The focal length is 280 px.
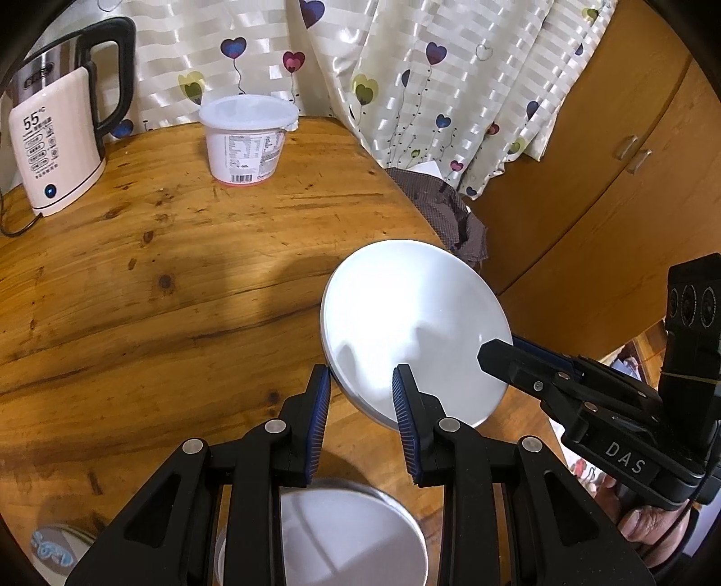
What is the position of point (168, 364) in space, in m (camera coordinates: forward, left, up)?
(0.170, 0.144, -0.048)

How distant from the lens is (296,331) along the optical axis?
22.1 centimetres

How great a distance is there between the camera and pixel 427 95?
56.9 cm

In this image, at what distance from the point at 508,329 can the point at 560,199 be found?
2.591ft

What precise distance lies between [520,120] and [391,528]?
2.914 ft

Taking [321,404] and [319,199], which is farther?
[319,199]

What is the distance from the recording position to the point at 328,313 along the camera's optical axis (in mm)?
126

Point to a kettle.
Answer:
(63, 131)

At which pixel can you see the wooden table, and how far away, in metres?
[157,280], 0.199 metres

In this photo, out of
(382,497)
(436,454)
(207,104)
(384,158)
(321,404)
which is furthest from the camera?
(384,158)

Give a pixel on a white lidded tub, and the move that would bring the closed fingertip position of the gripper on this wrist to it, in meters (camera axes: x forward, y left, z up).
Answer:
(248, 135), offset (0.100, 0.113, 0.205)

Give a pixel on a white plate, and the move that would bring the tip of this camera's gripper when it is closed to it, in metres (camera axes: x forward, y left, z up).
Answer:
(412, 329), offset (0.039, -0.034, 0.017)

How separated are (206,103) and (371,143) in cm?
39.2

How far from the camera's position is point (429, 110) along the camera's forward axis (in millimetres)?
619

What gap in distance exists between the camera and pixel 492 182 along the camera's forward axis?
81.3 cm

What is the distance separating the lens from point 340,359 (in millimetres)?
122

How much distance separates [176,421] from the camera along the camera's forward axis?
0.499ft

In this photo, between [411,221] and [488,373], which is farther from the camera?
[411,221]

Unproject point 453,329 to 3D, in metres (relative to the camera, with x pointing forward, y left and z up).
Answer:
(0.172, -0.061, -0.018)

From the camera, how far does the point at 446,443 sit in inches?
2.79

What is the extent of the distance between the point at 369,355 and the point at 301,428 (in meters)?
0.07
